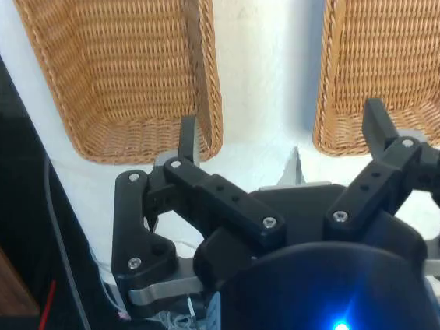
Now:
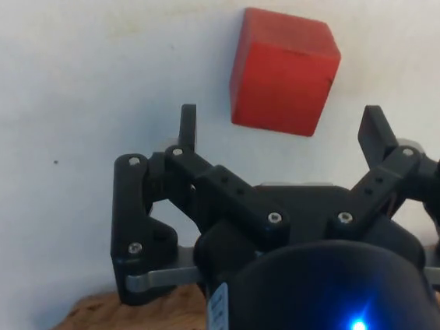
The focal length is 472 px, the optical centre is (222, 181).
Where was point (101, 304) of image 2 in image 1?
out of view
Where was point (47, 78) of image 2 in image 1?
out of view
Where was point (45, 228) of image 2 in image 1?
out of view
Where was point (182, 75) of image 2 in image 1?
out of view
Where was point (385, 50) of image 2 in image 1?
out of view
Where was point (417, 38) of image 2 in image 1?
out of view
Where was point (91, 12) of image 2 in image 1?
out of view
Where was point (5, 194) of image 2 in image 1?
out of view
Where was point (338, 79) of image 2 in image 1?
out of view
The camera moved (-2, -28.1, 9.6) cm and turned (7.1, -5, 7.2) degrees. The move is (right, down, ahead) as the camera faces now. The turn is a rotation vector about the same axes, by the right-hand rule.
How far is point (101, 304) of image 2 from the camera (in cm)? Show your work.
Same point in image 1: out of view, so can't triangulate
Estimated depth ≈ 42.2 cm
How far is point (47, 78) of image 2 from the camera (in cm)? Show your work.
Same point in image 1: out of view, so can't triangulate
Estimated depth ≈ 30.4 cm
